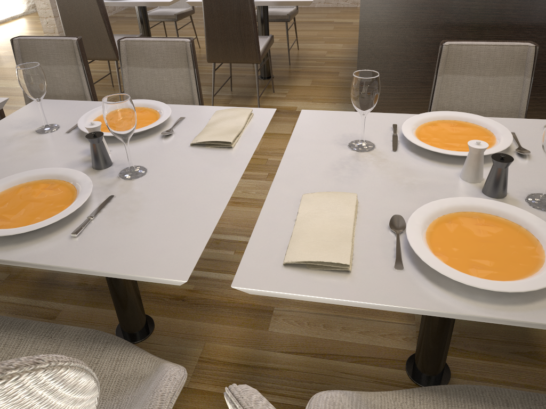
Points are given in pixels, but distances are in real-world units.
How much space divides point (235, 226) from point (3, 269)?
1.10 meters

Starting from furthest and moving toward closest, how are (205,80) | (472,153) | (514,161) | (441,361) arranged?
1. (205,80)
2. (441,361)
3. (514,161)
4. (472,153)

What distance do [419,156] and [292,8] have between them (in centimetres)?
386

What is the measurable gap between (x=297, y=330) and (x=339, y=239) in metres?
0.90

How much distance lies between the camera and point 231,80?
4.07 metres

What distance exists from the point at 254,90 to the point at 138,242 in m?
3.19

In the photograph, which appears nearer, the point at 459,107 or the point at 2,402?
the point at 2,402

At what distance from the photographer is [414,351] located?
171cm

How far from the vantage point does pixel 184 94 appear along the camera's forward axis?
2.21 m

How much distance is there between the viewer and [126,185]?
4.31ft

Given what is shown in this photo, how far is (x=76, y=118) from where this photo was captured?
1.75m

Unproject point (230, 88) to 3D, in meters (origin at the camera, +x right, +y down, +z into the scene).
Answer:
(-0.38, -0.85, 4.19)

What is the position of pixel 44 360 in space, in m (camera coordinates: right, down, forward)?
(-0.21, 0.16, 0.44)

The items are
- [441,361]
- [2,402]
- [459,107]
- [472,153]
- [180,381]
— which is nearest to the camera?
[2,402]

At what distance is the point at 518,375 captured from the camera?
5.28 feet

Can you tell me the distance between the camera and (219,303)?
6.42ft

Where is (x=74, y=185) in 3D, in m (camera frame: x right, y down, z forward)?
(-0.54, 0.00, 1.29)

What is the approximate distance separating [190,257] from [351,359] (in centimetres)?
93

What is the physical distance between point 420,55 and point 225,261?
1.79 meters

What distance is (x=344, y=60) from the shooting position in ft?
15.6

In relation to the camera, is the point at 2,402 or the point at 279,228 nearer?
the point at 2,402

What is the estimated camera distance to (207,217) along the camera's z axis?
3.82ft

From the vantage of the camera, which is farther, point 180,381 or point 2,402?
point 180,381
